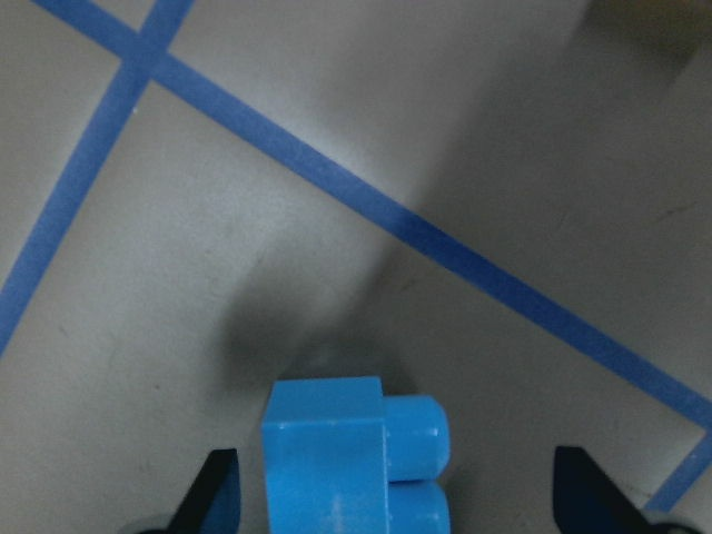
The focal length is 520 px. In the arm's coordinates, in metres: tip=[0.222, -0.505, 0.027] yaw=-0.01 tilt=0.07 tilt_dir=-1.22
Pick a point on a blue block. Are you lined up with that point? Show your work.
Blue block: at (354, 455)
Where the gripper would land: (398, 451)
Error right in the picture ≈ -0.013 m
Error up in the picture ≈ 0.004 m
Picture right, in the arm's axes = (cos(yaw), sin(yaw)) = (cos(-0.01), sin(-0.01)) = (1.000, -0.010)
Picture up, in the arm's axes = (-sin(yaw), cos(yaw)) = (0.010, 1.000)
Move = error right · picture right + error up · picture up = -0.013 · (1.000, -0.010) + 0.004 · (0.010, 1.000) = (-0.013, 0.004) m
Goal = tip + move = (0.222, -0.505) + (-0.013, 0.004) = (0.209, -0.501) m
Distance to move = √((-0.013)² + 0.004²) = 0.014 m
Lined up (within 0.02 m)? 0.014 < 0.02, so yes
